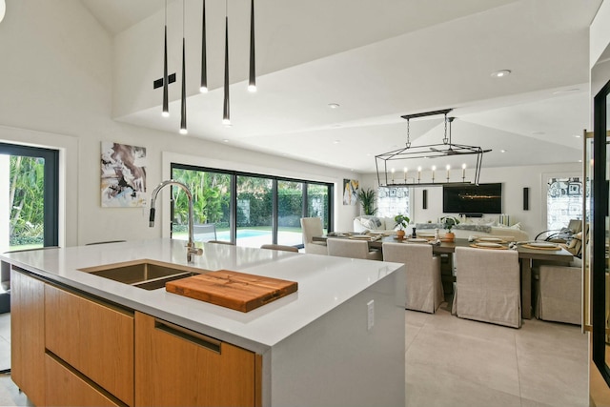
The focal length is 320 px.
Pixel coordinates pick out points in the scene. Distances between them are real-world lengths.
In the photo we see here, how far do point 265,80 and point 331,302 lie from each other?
217 centimetres

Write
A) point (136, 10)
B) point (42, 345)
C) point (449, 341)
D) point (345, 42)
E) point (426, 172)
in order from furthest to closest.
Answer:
point (426, 172), point (136, 10), point (449, 341), point (345, 42), point (42, 345)

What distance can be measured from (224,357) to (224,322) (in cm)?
10

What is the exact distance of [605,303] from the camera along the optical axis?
67.1 inches

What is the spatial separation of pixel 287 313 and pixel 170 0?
11.9ft

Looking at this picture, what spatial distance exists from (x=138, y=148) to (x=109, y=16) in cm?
159

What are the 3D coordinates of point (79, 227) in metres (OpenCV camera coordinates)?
(-2.67, 0.28, 3.78)

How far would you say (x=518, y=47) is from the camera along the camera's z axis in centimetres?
210

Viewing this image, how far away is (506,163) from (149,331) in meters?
9.78

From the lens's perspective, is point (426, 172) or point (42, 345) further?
point (426, 172)

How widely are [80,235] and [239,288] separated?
3.51 metres

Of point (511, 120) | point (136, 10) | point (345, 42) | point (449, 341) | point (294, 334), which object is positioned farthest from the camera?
point (511, 120)

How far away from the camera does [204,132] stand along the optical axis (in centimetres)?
471

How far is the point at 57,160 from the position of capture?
370 cm

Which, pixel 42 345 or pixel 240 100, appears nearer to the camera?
pixel 42 345

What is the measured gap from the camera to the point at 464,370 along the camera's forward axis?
7.75 feet

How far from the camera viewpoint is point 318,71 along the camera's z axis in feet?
8.41

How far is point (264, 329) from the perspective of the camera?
92cm

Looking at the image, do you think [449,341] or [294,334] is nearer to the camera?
[294,334]

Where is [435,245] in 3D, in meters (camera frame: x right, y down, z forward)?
(1.55, 0.50, 3.80)

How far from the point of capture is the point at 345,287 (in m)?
1.35

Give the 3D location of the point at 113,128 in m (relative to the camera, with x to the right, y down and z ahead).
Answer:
(-2.46, -0.97, 4.10)

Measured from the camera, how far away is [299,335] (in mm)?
932
